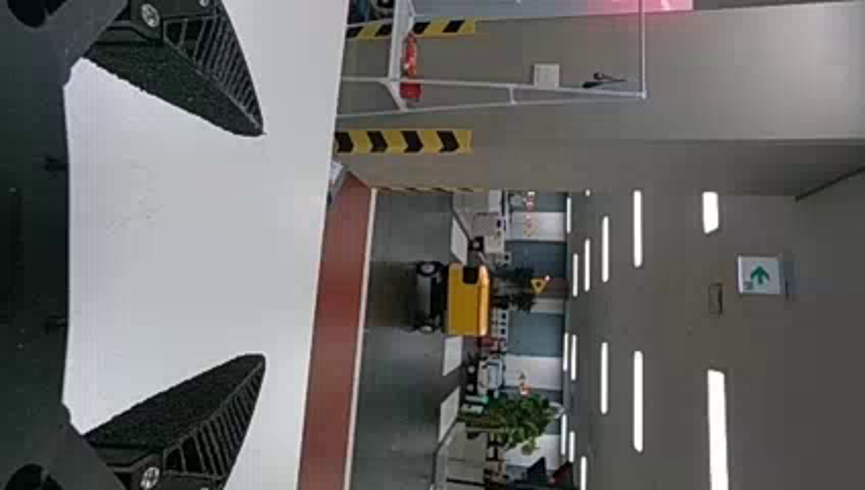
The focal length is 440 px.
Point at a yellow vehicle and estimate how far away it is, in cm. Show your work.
Location: (451, 284)
Edges: (450, 334), (455, 265)
Apparent span = sqrt((455 - 450)^2 + (334 - 265)^2) = 69 px
True span ≈ 71.7 cm
Distance from the camera = focal length * true span / apparent span = 440 * 71.7 / 69 = 457.2 cm
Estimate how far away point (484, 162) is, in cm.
244.9
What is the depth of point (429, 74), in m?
2.35
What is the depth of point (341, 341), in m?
2.79
